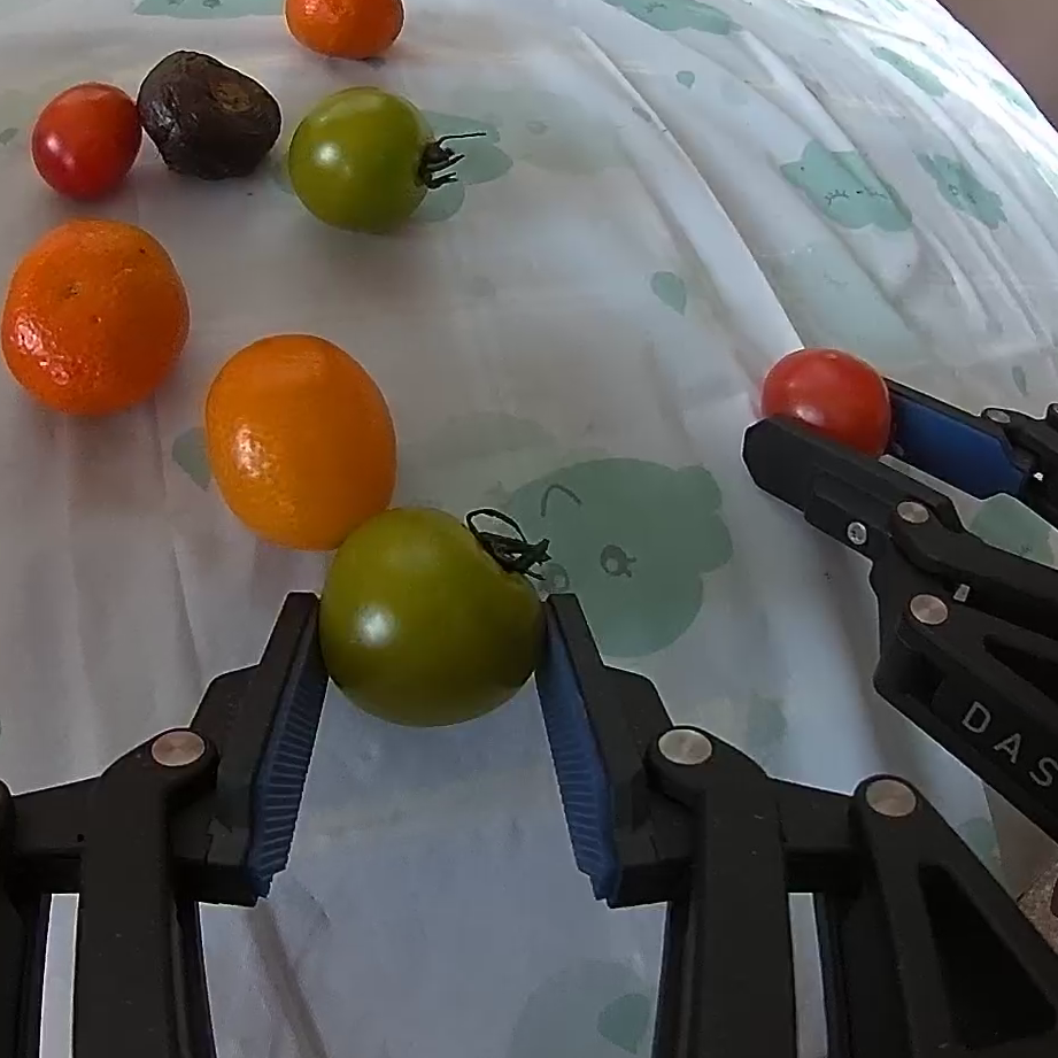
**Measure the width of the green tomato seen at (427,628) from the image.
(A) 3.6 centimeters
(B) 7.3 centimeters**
A

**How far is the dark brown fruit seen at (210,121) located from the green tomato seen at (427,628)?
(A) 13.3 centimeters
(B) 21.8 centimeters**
A

